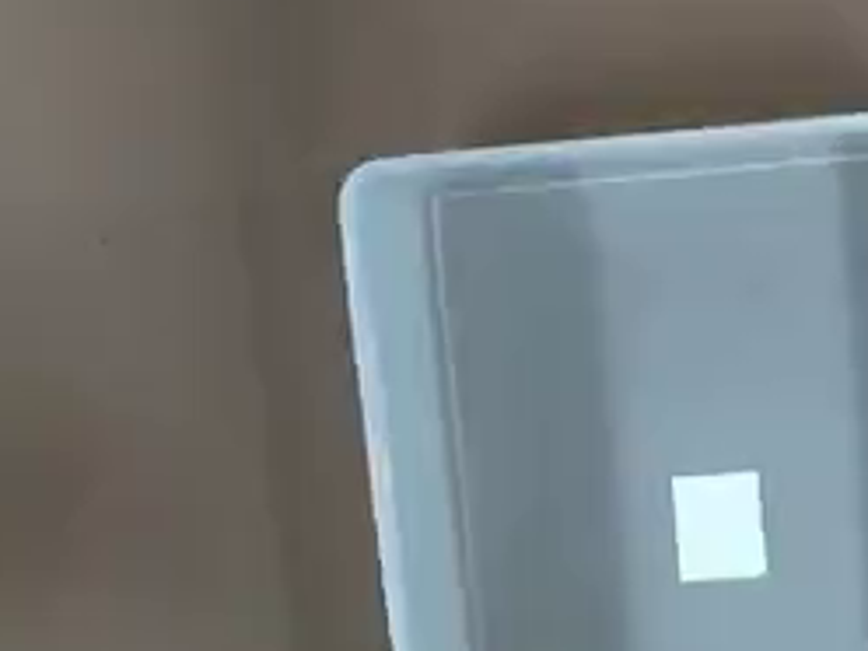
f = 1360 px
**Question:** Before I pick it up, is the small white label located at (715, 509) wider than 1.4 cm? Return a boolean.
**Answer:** True

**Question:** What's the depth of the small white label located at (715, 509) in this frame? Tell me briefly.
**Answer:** The depth is 56.4 cm.

